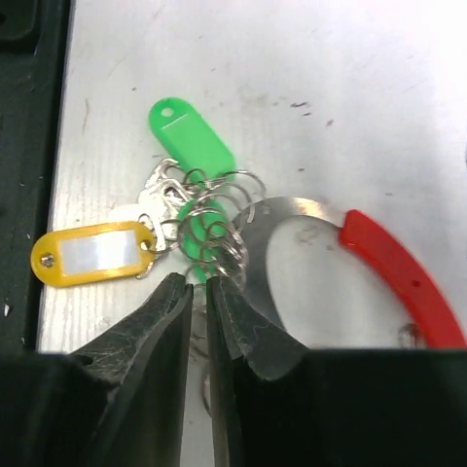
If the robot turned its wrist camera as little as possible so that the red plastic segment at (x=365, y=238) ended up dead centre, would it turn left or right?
right
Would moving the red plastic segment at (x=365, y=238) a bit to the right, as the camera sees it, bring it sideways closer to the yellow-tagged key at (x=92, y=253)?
no
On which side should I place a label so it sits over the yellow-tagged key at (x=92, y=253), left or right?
left
